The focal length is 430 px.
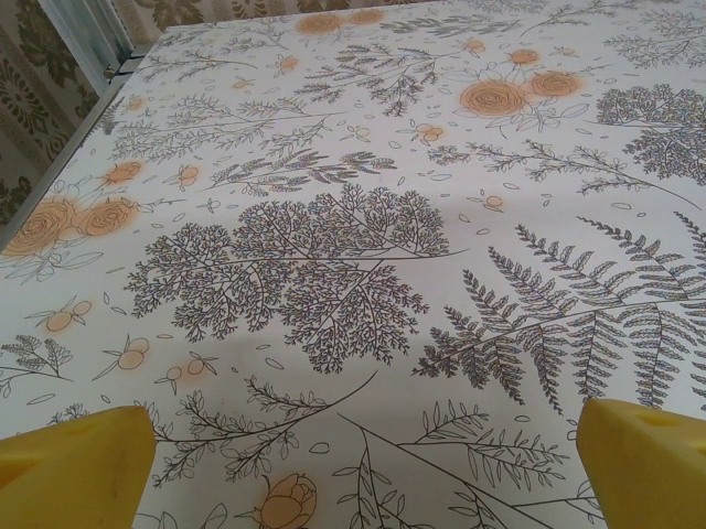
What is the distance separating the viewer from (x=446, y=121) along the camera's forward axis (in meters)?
0.261

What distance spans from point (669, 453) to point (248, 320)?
0.156m

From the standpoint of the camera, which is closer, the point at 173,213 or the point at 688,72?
the point at 173,213

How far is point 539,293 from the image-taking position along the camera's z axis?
0.180 metres

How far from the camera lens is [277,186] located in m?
0.241

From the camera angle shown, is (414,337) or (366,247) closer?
(414,337)

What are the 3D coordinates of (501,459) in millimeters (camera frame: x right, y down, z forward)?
(49, 65, 143)

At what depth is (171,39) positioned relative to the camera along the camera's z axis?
38.4 centimetres

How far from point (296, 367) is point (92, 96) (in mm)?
394

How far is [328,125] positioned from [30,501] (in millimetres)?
247

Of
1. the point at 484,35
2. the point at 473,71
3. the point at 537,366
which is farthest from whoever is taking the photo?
the point at 484,35

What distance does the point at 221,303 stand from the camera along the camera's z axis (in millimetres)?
196

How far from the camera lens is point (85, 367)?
183 mm

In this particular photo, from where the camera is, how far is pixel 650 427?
0.074 meters

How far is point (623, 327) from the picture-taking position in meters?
0.167

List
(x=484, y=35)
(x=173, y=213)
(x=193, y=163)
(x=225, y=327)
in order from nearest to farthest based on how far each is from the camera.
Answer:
(x=225, y=327)
(x=173, y=213)
(x=193, y=163)
(x=484, y=35)

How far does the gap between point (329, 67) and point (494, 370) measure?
25.4 cm

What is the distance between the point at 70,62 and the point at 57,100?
0.044 m

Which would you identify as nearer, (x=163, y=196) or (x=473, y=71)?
(x=163, y=196)

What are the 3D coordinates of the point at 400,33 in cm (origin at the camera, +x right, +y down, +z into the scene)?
(3.5, -18.4, 33.9)

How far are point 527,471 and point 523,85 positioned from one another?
0.234 m

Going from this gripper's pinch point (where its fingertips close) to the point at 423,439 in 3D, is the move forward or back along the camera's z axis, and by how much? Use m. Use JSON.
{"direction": "forward", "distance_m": 0.056}

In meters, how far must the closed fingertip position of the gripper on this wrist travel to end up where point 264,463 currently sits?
0.076

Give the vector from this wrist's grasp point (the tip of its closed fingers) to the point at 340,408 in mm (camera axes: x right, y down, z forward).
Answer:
(-8, 19, 66)

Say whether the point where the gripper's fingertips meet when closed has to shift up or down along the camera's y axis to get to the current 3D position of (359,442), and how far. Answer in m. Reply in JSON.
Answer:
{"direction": "down", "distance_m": 0.028}

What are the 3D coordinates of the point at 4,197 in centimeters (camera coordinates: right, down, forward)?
(-26.5, -5.1, 32.0)

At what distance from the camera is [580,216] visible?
20.4cm
